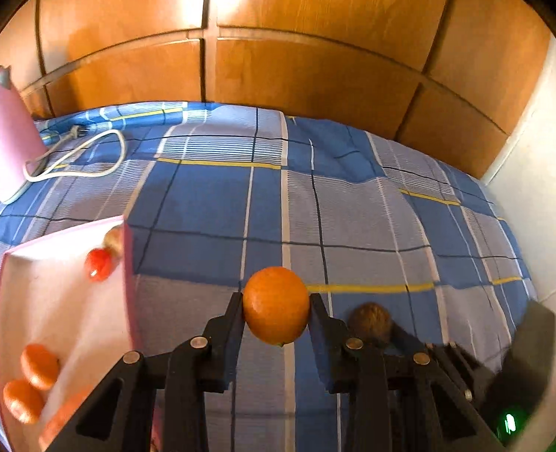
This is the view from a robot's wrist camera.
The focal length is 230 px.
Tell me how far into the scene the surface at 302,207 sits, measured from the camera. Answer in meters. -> 0.257 m
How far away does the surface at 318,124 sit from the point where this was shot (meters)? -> 0.357 m
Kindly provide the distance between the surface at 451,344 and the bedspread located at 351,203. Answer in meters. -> 0.200 m
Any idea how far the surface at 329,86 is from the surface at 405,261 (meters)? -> 0.312 m
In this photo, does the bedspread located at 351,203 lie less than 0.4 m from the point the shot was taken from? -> Yes
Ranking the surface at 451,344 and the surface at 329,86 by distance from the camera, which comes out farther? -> The surface at 329,86
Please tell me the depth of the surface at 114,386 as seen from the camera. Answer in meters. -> 0.044 m
